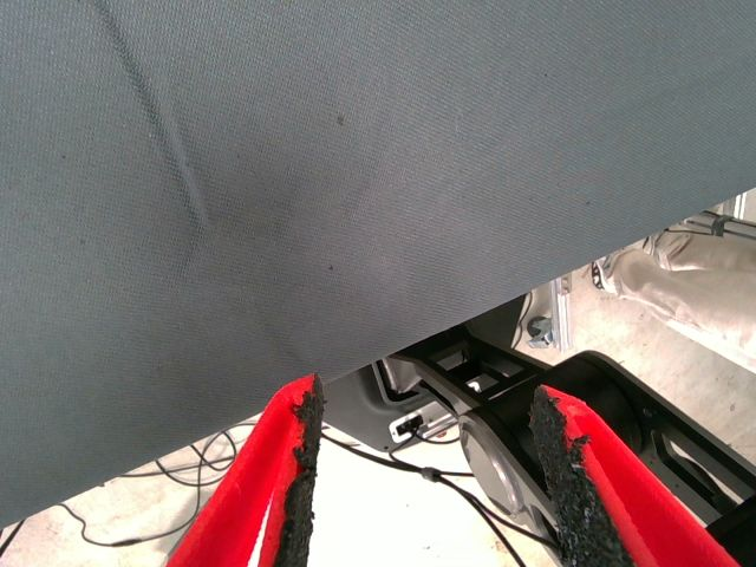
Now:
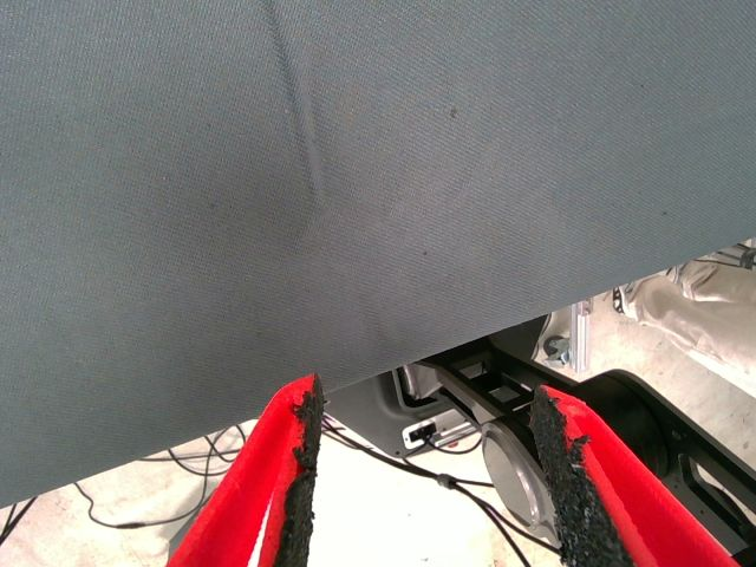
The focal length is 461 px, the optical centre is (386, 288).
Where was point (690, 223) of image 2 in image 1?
[617, 211]
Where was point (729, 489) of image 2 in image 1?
[701, 462]
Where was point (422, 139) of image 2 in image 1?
[309, 151]
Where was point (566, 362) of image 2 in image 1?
[550, 342]
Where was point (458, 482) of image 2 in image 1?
[442, 474]
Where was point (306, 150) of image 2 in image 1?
[180, 174]
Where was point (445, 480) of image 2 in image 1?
[430, 473]
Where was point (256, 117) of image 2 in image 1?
[117, 144]
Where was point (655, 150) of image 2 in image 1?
[569, 139]
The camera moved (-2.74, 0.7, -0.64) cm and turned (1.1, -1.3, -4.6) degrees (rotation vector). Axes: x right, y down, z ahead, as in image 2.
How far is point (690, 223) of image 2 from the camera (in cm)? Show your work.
In image 1: (617, 211)
Lens distortion: small
With the camera's turn undone = (617, 211) rotated by (-1.1, 1.3, 4.6) degrees = (635, 239)
Parallax in x = 635 - 690 = -55 px
Pixels from centre = 635 - 386 = 249 px
Depth = (focal length · move right - pixels from centre · move ahead) / parallax = (461 · (-2.74) - 249 · (-0.64)) / (-55) = (-1263.14 - (-159.36)) / (-55) = -1103.78 / (-55) = 20.1 cm
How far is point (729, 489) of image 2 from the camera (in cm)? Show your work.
In image 1: (701, 462)
Lens distortion: small
With the camera's turn undone = (701, 462) rotated by (-1.1, 1.3, 4.6) degrees = (703, 501)
Parallax in x = 703 - 729 = -26 px
Pixels from centre = 703 - 386 = 317 px
Depth = (focal length · move right - pixels from centre · move ahead) / parallax = (461 · (-2.74) - 317 · (-0.64)) / (-26) = (-1263.14 - (-202.88)) / (-26) = -1060.26 / (-26) = 40.8 cm
